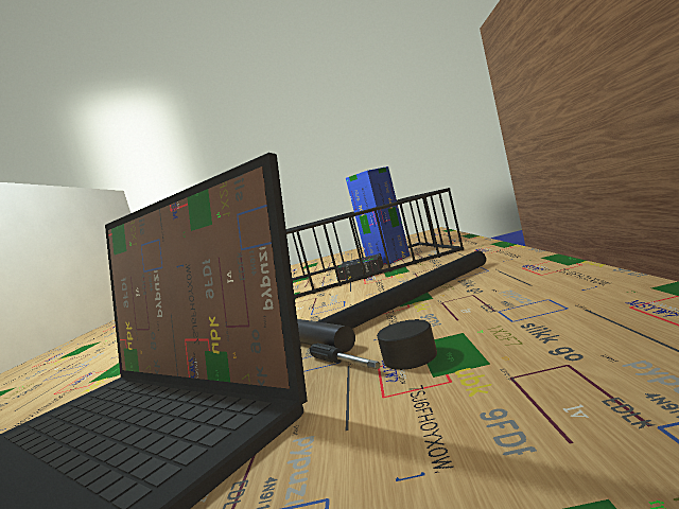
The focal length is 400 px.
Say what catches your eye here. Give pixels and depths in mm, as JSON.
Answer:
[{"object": "hammer", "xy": [382, 304], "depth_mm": 493}, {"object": "box", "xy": [372, 195], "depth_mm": 852}, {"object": "laptop", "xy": [177, 357], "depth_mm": 402}, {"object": "cylinder", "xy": [406, 344], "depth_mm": 327}]

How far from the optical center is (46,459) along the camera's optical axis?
1.010 feet

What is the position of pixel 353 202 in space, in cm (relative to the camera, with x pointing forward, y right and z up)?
(90.1, 3.2, 11.7)

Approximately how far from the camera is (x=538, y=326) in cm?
34.9

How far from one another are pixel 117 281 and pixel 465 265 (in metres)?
0.461

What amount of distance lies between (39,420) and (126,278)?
0.161 metres

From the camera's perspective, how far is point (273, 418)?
0.281 metres

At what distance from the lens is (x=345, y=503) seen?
19.9 cm

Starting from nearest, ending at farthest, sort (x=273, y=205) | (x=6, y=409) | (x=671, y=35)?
(x=273, y=205), (x=6, y=409), (x=671, y=35)

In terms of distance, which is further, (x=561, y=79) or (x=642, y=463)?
(x=561, y=79)

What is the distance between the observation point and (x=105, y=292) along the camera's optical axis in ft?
3.766

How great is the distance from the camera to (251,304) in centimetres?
32.5

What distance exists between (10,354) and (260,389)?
77.8 cm

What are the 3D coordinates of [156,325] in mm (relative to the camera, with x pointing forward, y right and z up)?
(426, -193, -75)

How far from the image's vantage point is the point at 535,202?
47.15 inches

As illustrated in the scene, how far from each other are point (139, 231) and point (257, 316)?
0.208 metres

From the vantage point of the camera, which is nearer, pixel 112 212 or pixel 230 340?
pixel 230 340

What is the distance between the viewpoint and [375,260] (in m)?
0.804
